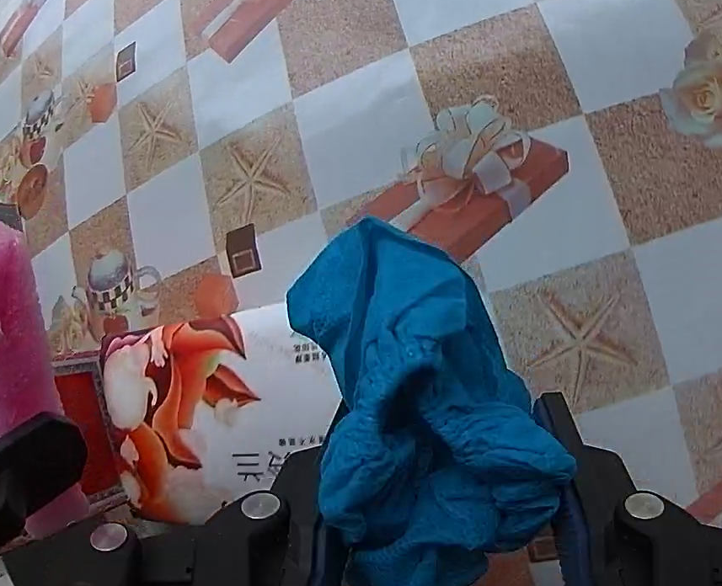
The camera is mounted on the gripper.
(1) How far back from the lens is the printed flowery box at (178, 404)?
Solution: Close to 0.208 meters.
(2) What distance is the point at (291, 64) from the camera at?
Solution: Its depth is about 0.262 meters.
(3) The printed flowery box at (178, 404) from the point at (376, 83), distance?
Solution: Roughly 0.175 meters in a straight line.
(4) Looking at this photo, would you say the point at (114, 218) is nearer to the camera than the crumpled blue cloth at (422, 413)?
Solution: No
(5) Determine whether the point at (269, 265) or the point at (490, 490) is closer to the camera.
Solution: Going with the point at (490, 490).
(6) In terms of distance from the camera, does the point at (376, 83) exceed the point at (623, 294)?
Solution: Yes
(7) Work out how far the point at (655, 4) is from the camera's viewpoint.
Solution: Its depth is about 0.188 meters.
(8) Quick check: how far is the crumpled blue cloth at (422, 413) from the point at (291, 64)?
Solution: I get 0.235 meters.
